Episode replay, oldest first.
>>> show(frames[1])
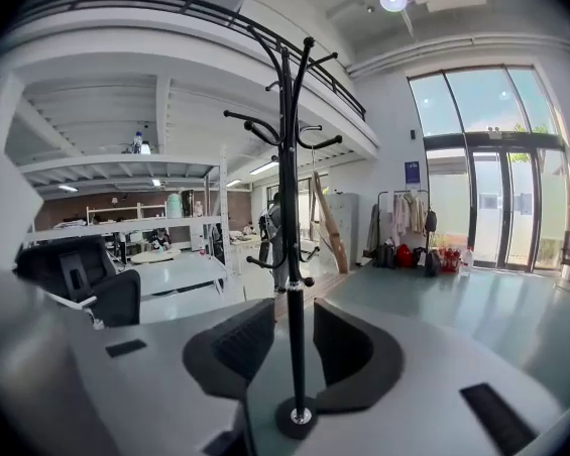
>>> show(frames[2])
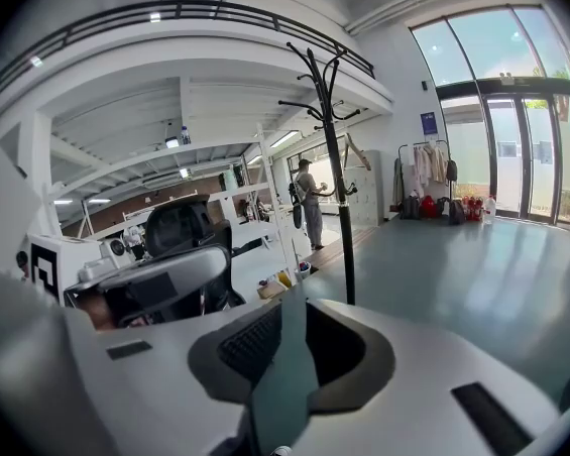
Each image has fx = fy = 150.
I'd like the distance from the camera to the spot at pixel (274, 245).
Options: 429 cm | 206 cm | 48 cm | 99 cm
206 cm
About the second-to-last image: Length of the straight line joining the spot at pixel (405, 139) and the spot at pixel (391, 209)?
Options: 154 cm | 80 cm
154 cm
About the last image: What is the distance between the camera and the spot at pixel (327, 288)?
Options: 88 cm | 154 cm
154 cm
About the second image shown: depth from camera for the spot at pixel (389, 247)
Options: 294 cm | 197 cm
197 cm
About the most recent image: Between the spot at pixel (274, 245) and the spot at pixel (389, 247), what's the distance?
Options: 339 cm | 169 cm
169 cm
